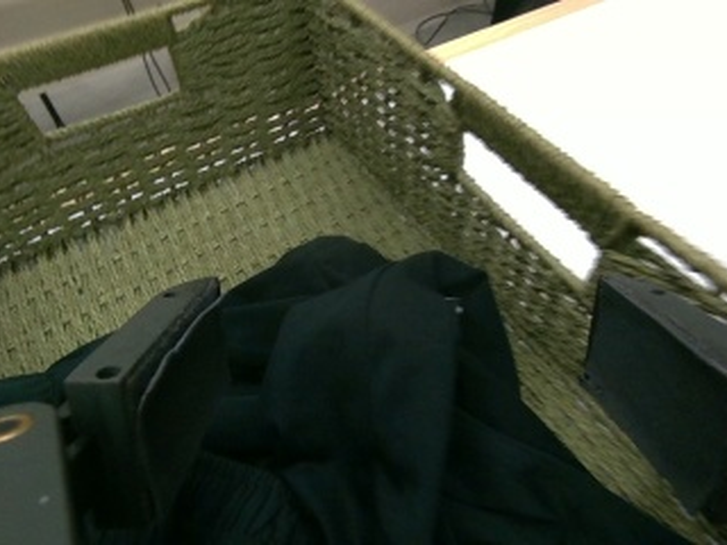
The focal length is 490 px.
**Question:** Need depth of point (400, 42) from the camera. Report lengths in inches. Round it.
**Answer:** approximately 9in

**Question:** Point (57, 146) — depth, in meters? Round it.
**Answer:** approximately 0.27m

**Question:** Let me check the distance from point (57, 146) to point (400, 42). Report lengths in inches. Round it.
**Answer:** approximately 8in

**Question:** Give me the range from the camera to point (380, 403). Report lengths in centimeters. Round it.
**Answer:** approximately 15cm

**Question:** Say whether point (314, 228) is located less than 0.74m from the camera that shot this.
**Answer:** yes

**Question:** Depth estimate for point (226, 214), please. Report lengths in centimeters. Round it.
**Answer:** approximately 32cm

